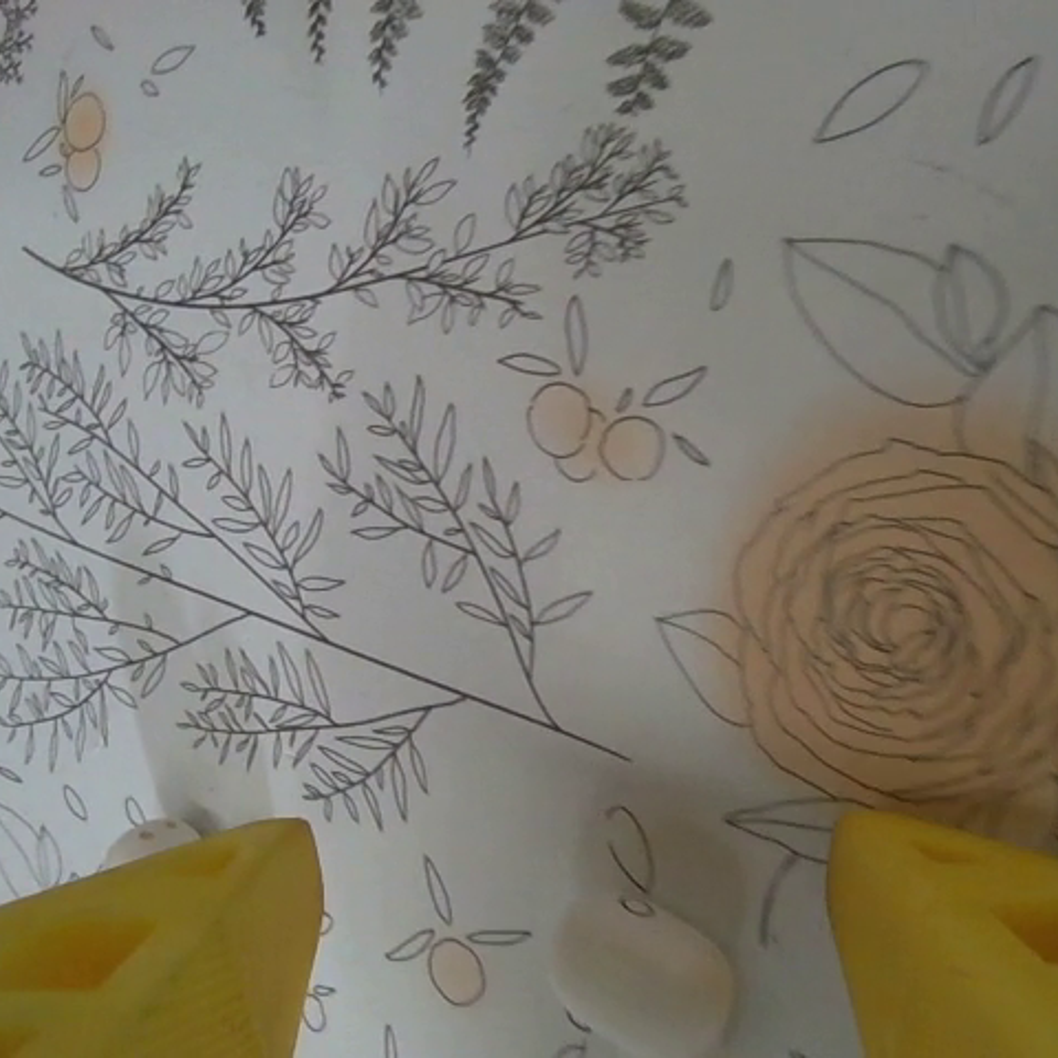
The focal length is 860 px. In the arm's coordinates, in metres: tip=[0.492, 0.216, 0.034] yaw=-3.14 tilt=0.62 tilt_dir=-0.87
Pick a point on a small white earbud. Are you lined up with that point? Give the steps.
Small white earbud: at (642, 984)
Going straight down, the gripper lands at: (627, 814)
Offset right in the image ≈ 0.002 m
Offset up in the image ≈ -0.021 m
Image right, in the arm's axes = (cos(yaw), sin(yaw)) = (cos(-3.14), sin(-3.14)) = (-1.000, -0.002)
Image up, in the arm's axes = (-sin(yaw), cos(yaw)) = (0.002, -1.000)
Move = offset right × image right + offset up × image up = 0.002 × (-1.000, -0.002) + (-0.021) × (0.002, -1.000) = (-0.002, 0.021) m
Target = tip + move = (0.492, 0.216) + (-0.002, 0.021) = (0.490, 0.237) m
Length of the move = √((-0.002)² + 0.021²) = 0.021 m
Lined up (within 0.02 m)? 0.021 ≥ 0.02, so no
